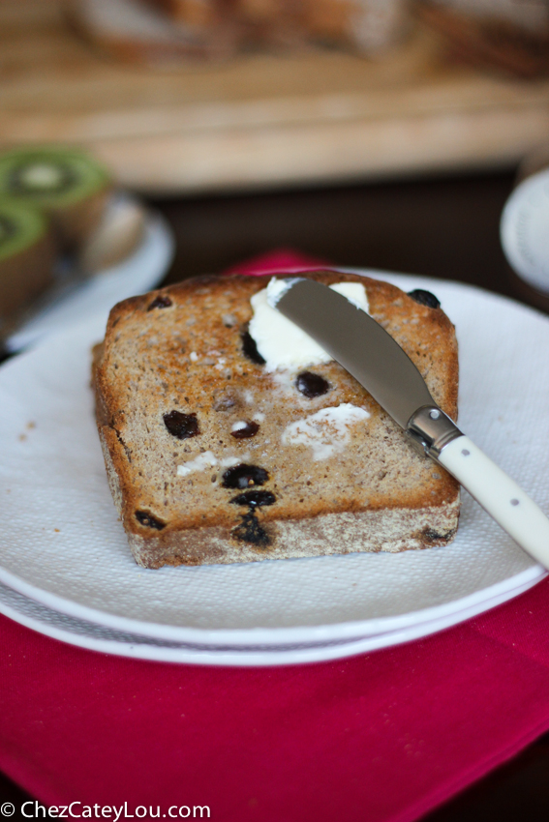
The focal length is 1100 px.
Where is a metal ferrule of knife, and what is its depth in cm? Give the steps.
Location: (431, 430)
Edges: (412, 414), (447, 443)
Apparent span = √((447 − 412)² + (443 − 414)²) = 45 px
True span ≈ 1.2 cm
Depth = focal length × true span ÷ apparent span = 1100 × 1.2 ÷ 45 = 29.3 cm
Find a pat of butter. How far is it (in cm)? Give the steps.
Location: (288, 334)
Edges: (257, 346), (365, 294)
Apparent span = √((365 − 257)² + (346 − 294)²) = 120 px
True span ≈ 3.4 cm
Depth = focal length × true span ÷ apparent span = 1100 × 3.4 ÷ 120 = 31.2 cm
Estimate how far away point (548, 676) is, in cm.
26.5
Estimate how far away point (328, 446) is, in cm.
29.5
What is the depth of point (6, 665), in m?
0.276
